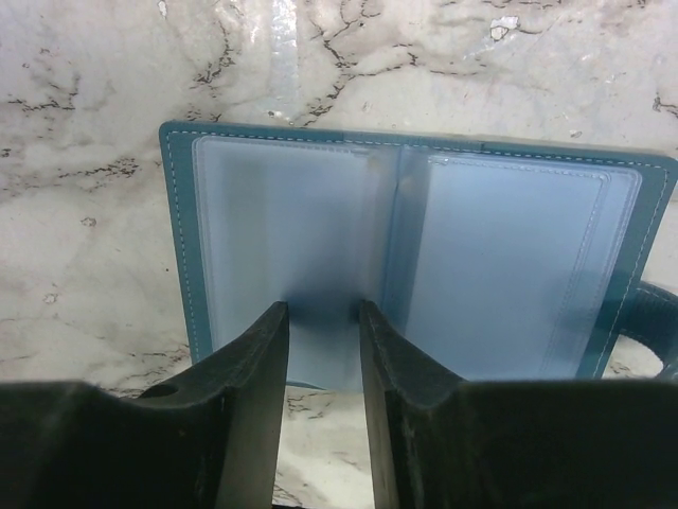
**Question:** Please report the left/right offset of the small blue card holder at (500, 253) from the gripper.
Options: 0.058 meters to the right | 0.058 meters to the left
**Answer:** 0.058 meters to the right

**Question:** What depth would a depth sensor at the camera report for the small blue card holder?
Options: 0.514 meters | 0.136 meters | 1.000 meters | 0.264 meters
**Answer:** 0.136 meters

